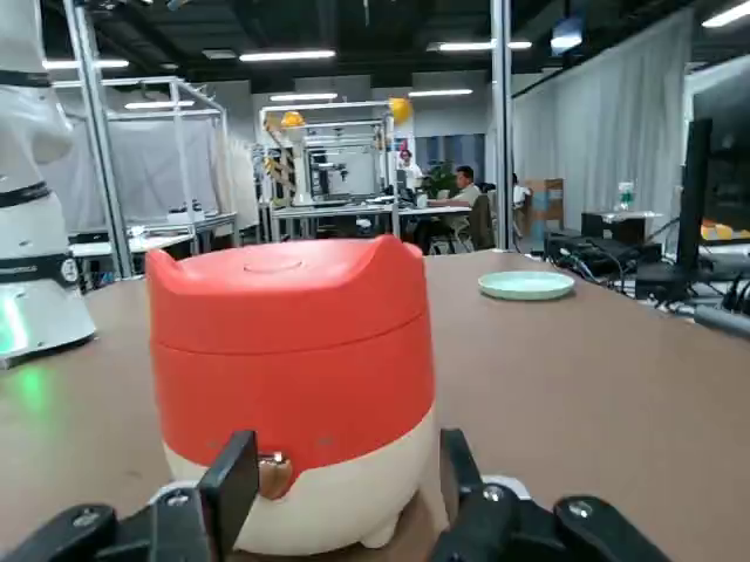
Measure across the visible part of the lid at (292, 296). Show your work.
Real size ≈ 14.7 cm
Edge pixels: (151, 306), (426, 288)
Size in the image = √((426 − 151)² + (306 − 288)²) = 276 px
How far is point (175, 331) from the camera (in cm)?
22.0
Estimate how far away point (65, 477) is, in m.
0.367
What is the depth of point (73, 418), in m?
0.466
